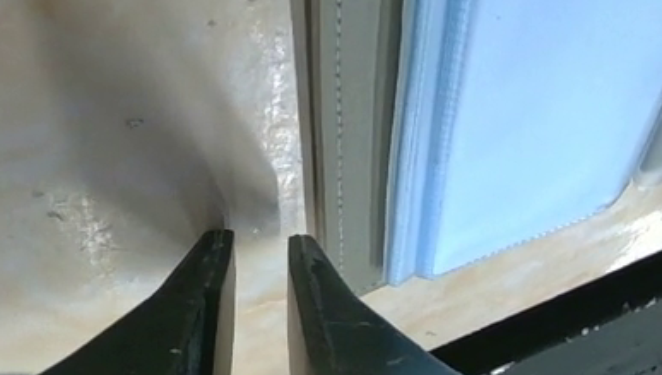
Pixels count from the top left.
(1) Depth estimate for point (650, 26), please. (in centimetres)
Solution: 13.9
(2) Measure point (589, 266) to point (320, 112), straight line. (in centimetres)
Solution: 14.8
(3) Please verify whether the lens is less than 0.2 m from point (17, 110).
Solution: yes
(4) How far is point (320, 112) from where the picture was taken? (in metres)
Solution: 0.129
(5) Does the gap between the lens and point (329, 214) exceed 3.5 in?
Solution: yes
